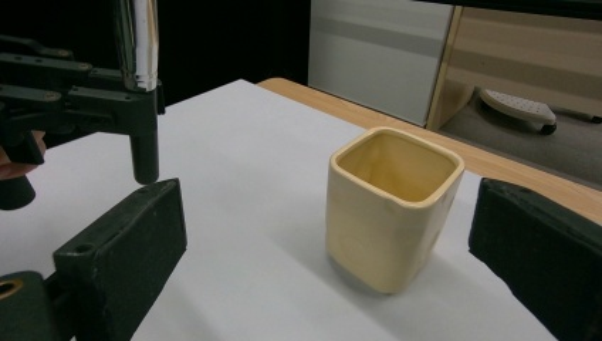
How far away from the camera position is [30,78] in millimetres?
178

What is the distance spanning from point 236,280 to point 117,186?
0.701 feet

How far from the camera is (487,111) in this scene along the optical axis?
5.810 ft

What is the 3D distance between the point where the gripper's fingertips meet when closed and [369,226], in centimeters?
11.8

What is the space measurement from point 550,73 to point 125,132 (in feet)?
4.644

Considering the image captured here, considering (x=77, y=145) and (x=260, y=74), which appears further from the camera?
(x=260, y=74)

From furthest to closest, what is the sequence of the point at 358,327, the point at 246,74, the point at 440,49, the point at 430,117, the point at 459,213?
the point at 246,74 > the point at 430,117 > the point at 440,49 > the point at 459,213 > the point at 358,327

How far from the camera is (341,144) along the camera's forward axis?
17.45 inches

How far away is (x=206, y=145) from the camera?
17.69 inches

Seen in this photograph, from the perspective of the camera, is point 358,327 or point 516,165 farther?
point 516,165

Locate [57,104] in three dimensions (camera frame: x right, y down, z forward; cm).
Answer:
(-12.2, -3.3, 15.3)

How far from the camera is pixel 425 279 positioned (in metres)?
0.270

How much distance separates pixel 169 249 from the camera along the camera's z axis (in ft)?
0.261

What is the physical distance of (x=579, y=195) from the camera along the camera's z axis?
1.226 feet

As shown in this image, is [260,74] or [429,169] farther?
[260,74]

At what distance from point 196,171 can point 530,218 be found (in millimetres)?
380

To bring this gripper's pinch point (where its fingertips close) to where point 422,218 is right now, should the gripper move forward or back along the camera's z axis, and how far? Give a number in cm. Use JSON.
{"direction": "forward", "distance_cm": 8.4}

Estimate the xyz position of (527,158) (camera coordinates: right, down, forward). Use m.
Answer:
(1.047, -0.054, 1.412)

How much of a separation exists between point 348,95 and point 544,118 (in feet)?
3.201

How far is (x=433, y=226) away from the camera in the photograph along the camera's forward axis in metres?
0.221

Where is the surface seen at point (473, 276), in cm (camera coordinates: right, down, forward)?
(15.2, 9.4, 27.0)

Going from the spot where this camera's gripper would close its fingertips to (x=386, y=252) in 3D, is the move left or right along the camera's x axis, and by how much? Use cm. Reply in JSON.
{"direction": "right", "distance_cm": 5.3}

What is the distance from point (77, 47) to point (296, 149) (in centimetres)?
105.6

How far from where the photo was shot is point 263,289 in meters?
0.266

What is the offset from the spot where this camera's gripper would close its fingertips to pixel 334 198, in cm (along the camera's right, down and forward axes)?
(1.7, 1.5, 12.2)

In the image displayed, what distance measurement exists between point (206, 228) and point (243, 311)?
0.345ft

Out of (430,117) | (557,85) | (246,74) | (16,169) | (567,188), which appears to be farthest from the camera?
(246,74)
